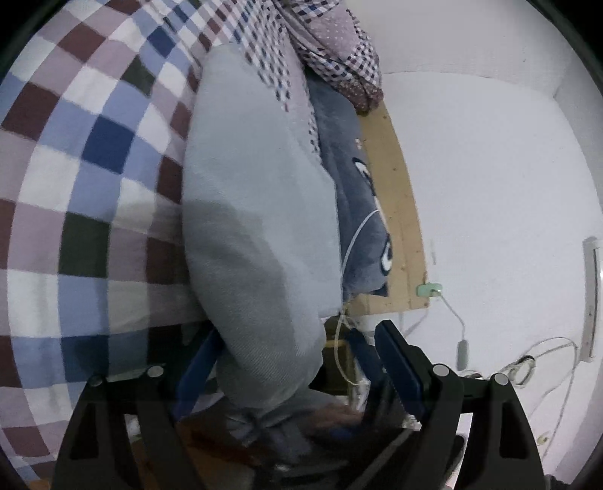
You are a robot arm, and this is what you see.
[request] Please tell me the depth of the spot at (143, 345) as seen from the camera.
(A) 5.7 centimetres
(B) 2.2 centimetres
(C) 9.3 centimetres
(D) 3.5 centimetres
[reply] C
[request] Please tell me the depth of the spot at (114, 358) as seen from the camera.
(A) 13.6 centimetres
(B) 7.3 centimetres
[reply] B
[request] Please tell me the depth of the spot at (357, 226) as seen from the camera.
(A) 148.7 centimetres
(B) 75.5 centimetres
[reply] B
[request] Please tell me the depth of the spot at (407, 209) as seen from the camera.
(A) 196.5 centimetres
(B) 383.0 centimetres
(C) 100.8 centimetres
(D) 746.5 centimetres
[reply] C
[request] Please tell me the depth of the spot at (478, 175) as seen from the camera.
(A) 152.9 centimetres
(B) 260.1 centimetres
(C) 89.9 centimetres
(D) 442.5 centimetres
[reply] C
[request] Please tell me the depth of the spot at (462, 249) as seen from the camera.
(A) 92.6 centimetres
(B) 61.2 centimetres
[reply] A
